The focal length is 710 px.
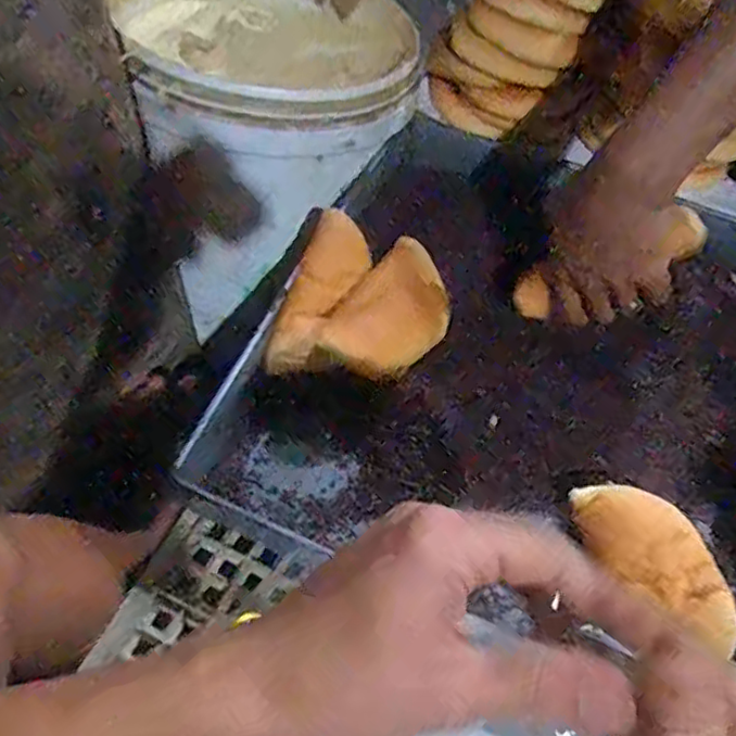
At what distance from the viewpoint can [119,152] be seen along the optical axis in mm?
563

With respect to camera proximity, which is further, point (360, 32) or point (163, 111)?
point (360, 32)

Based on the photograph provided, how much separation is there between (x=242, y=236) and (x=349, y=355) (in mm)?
198

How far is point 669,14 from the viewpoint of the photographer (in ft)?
2.145

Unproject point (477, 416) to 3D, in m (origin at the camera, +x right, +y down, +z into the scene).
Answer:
(0.088, 0.039, 0.574)

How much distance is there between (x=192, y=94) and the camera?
0.599 m

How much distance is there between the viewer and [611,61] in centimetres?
68.5

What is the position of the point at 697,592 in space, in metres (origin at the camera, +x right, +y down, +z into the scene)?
(0.226, 0.153, 0.488)

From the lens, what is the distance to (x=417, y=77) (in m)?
0.679

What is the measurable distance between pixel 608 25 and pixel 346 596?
636 millimetres

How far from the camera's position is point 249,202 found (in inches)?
26.31

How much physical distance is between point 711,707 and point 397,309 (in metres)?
0.413

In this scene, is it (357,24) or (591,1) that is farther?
(357,24)

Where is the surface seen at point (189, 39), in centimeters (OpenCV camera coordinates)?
(-18.1, -33.2, 72.1)

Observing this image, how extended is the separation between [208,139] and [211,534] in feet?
1.110

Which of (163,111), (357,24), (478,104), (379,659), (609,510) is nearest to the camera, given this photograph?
(379,659)

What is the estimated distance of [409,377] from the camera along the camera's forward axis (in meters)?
0.587

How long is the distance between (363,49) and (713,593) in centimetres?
66.4

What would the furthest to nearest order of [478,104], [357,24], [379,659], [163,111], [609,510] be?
[357,24] > [478,104] > [163,111] > [609,510] > [379,659]

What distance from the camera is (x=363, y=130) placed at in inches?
25.65

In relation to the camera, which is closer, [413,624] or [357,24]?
[413,624]

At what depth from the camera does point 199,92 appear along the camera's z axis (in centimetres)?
59.9

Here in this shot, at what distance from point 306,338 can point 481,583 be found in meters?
0.355
